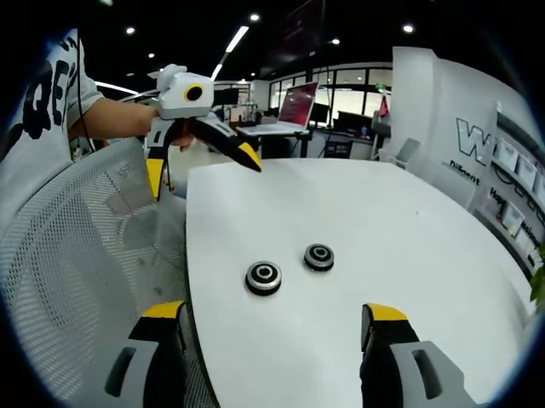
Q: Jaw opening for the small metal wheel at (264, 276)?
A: About 4.2 cm.
